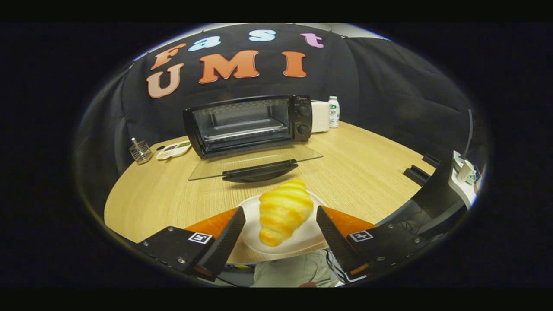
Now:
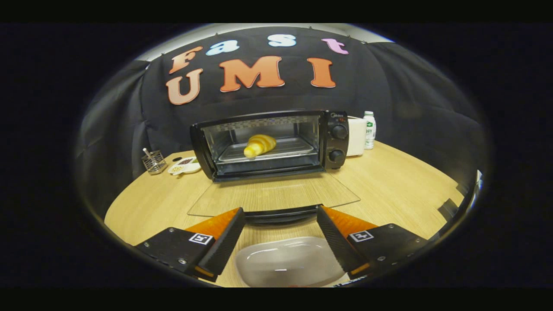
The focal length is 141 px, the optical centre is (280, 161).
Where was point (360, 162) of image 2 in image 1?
[327, 137]
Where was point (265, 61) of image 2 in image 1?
[243, 54]
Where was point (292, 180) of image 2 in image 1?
[269, 151]
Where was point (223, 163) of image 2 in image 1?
[210, 140]
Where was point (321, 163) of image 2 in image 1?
[291, 136]
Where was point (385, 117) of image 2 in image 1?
[353, 102]
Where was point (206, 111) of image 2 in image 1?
[185, 102]
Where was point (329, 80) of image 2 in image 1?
[301, 70]
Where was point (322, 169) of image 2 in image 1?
[292, 140]
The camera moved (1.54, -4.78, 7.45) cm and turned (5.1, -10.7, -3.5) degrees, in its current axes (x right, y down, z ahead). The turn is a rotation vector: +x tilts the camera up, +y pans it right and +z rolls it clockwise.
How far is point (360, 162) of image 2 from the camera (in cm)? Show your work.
In image 1: (327, 137)
Lens distortion: too large to triangulate
Depth ~ 39.8 cm
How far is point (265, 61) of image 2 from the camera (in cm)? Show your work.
In image 1: (243, 54)
Lens distortion: too large to triangulate
Depth ~ 63.7 cm
